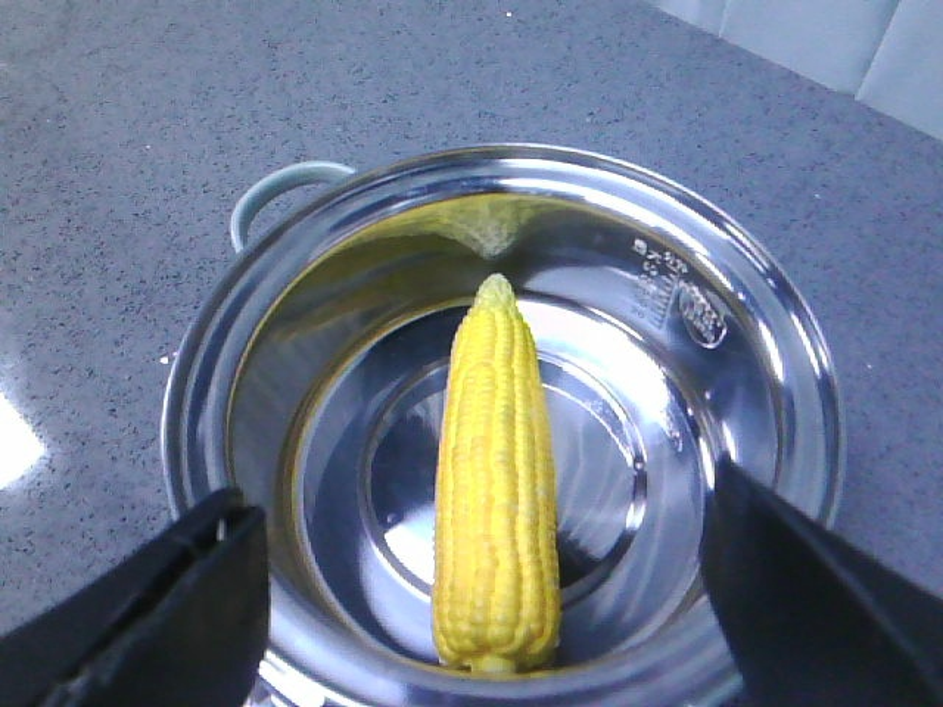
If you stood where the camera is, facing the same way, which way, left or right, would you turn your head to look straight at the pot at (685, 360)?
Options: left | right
right
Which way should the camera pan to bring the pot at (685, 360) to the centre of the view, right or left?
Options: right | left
right
